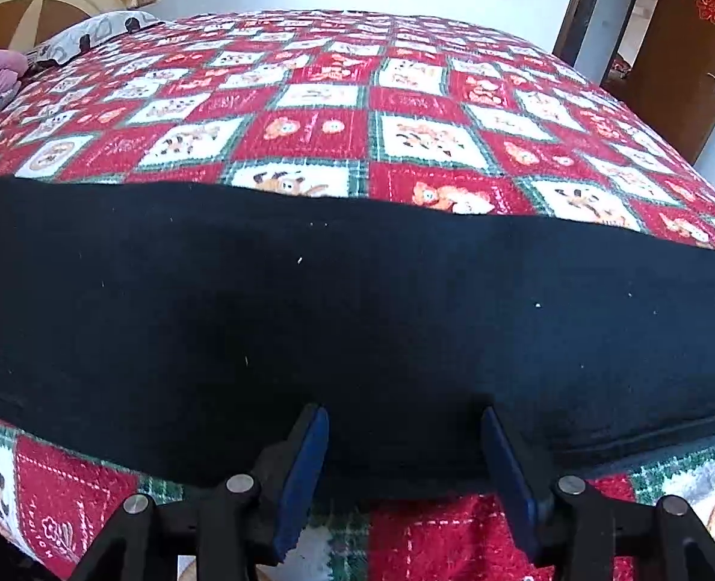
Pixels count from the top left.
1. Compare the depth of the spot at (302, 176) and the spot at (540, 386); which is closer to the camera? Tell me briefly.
The spot at (540, 386) is closest.
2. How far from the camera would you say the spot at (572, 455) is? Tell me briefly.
Depth: 9.9 centimetres.
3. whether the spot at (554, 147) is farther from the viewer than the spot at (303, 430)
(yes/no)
yes
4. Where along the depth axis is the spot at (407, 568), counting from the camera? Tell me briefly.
I'd estimate 8.4 centimetres.
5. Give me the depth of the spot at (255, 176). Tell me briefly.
About 21.6 centimetres from the camera.
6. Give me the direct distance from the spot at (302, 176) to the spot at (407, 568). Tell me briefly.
My estimate is 20.2 centimetres.
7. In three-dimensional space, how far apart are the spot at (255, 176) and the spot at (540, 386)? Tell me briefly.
About 19.2 centimetres, straight-line.
